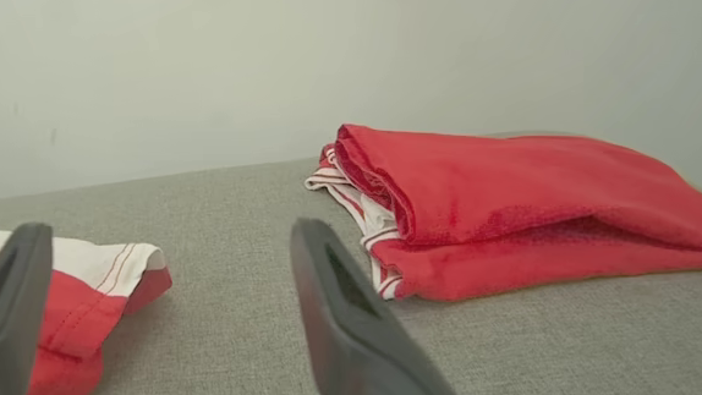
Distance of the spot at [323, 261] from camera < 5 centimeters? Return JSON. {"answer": false}
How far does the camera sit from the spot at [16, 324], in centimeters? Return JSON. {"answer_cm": 7.6}
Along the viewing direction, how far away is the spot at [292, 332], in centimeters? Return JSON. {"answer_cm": 29.0}
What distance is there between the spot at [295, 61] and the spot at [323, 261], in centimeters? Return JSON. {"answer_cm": 54.3}
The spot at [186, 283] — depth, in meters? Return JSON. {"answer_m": 0.320}
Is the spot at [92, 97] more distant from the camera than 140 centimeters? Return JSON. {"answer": false}
